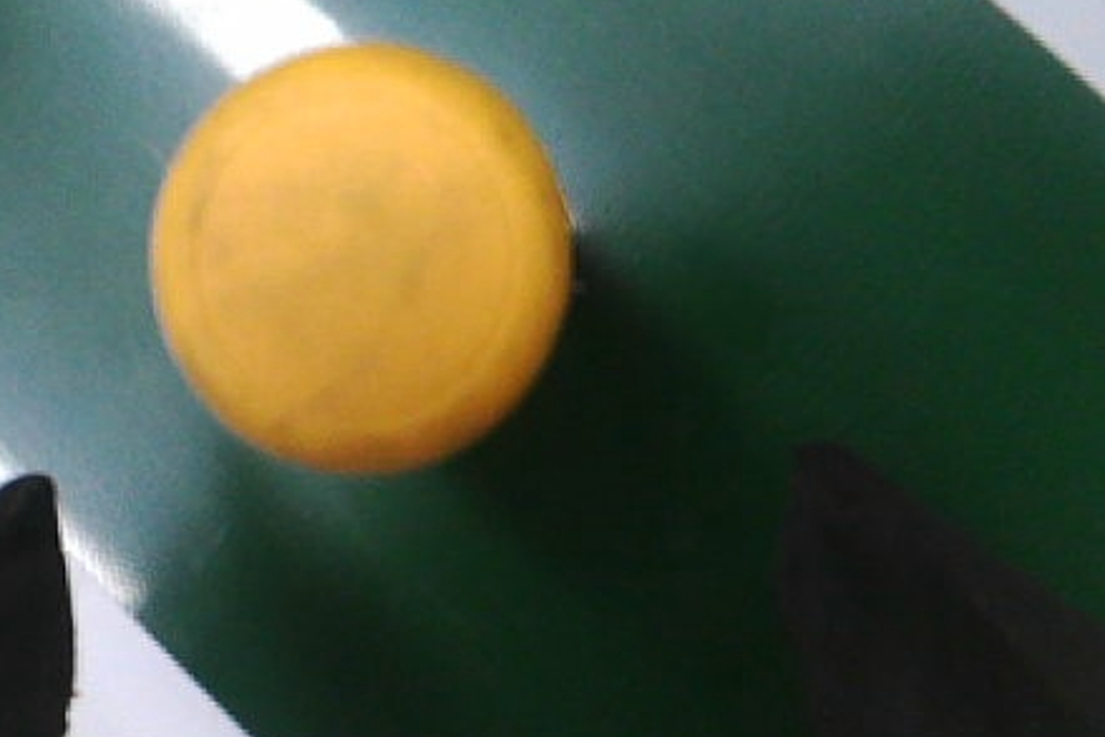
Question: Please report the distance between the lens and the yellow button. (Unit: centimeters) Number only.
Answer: 11.5

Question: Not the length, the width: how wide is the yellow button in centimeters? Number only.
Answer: 4.0

